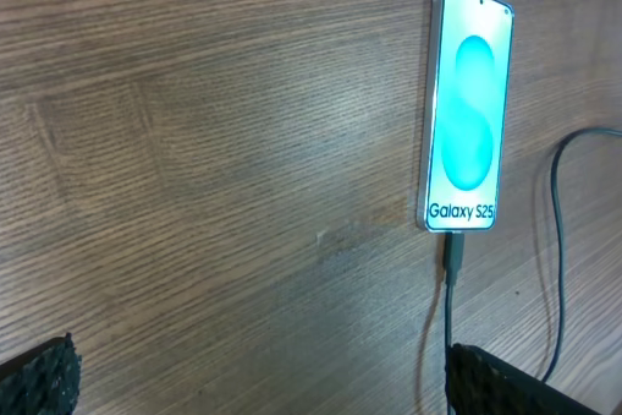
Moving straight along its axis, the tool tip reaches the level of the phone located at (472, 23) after 7.5 in.
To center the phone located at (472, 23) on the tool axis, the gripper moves 4.7 in to the right and 3.0 in up.
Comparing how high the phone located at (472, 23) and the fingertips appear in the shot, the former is higher.
